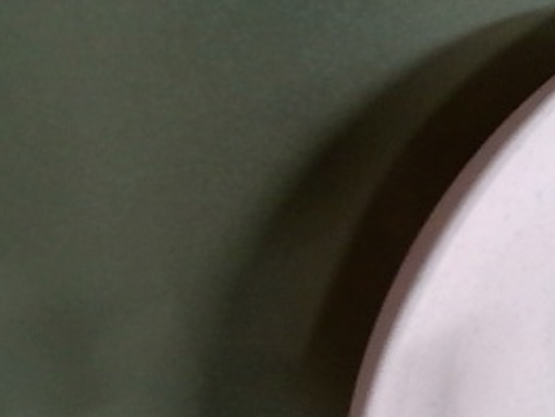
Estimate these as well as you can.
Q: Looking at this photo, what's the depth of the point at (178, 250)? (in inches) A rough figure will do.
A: Approx. 6 in.
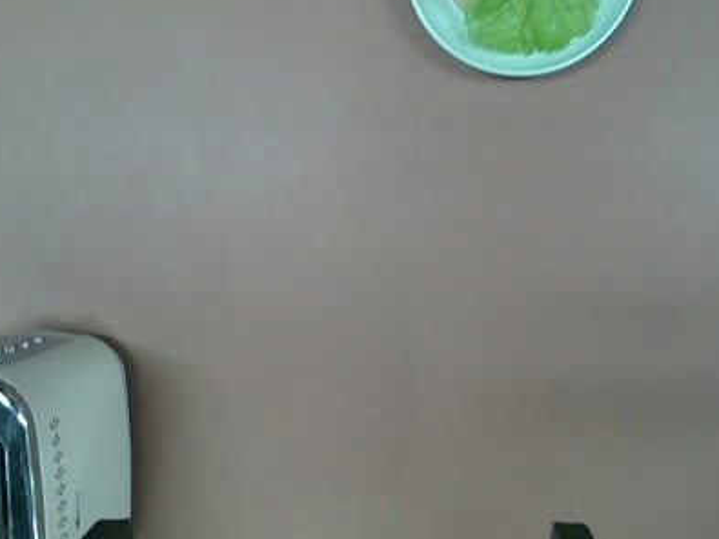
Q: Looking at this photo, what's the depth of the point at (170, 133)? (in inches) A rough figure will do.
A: Approx. 26 in.
